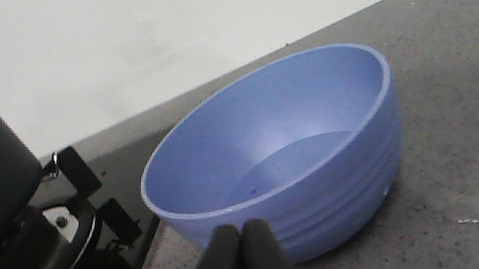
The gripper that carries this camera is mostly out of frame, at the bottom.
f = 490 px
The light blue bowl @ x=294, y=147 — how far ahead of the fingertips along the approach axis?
211 millimetres

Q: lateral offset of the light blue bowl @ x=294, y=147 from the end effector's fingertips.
Right: 37 millimetres

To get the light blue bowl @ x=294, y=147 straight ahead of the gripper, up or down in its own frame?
Down

